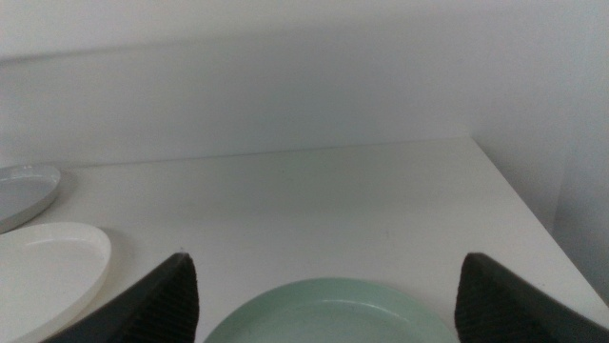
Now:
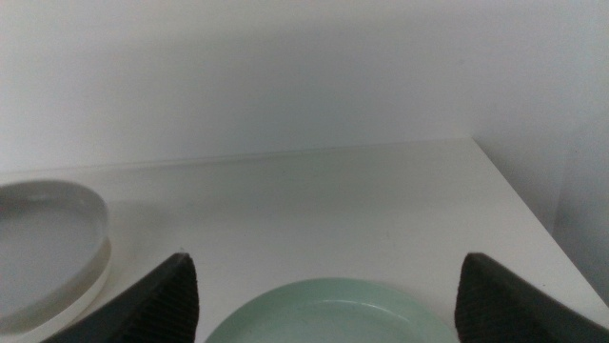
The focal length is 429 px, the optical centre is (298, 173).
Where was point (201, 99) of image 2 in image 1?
[199, 98]
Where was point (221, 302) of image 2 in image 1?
[220, 302]
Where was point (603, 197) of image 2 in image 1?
[603, 196]
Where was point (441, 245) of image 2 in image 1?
[440, 244]
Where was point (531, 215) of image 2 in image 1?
[531, 214]
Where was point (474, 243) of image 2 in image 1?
[474, 242]
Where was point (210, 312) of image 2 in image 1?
[210, 312]
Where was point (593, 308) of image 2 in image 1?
[592, 307]
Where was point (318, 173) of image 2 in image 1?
[317, 173]
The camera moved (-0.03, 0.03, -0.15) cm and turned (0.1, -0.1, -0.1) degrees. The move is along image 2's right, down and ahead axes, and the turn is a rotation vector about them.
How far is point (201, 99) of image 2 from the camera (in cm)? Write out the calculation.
In image 1: (199, 98)
Lens distortion: small
With the camera's turn undone = (199, 98) rotated by (-0.1, 0.1, 0.1) degrees = (200, 99)
Parallax in x = 200 − 201 = -1 px, too small to triangulate
Estimated depth ≈ 62.1 cm
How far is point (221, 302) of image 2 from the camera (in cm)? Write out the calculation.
In image 1: (220, 302)
Lens distortion: small
With the camera's turn undone = (220, 302) rotated by (-0.1, 0.1, 0.1) degrees = (221, 303)
Parallax in y = 303 − 302 = 1 px, too small to triangulate
Estimated depth ≈ 37.4 cm
